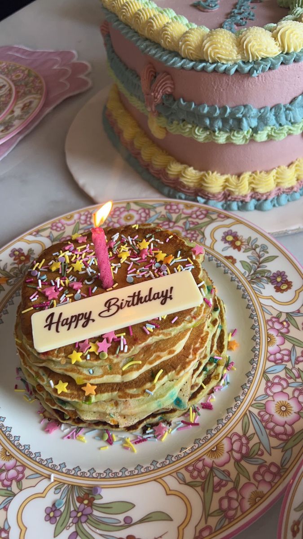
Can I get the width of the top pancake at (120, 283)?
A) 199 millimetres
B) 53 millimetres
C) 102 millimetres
C)
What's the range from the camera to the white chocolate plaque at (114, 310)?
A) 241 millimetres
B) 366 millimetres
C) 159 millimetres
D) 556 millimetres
B)
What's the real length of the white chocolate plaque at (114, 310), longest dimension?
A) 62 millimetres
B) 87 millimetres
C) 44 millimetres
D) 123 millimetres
B)
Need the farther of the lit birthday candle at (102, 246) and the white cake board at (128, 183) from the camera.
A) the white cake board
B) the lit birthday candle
A)
